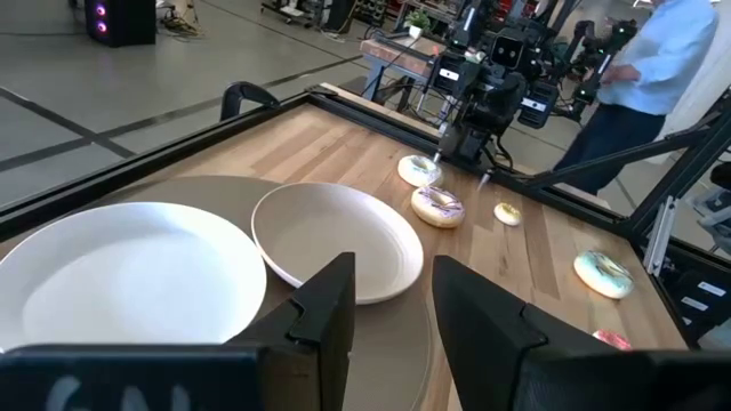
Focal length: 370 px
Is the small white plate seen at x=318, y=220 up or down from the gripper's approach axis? Down.
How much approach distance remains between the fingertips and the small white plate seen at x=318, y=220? Around 34.6 centimeters.
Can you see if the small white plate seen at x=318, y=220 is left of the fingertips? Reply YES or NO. YES.
